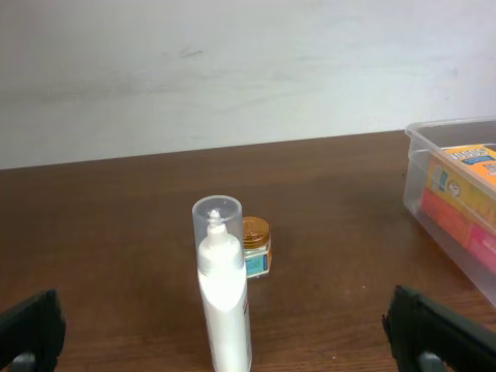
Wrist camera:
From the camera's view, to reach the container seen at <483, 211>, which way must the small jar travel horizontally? right
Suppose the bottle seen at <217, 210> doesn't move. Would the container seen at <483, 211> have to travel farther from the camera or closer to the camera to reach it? closer
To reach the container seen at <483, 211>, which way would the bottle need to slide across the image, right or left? right
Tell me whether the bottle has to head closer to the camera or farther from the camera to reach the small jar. farther
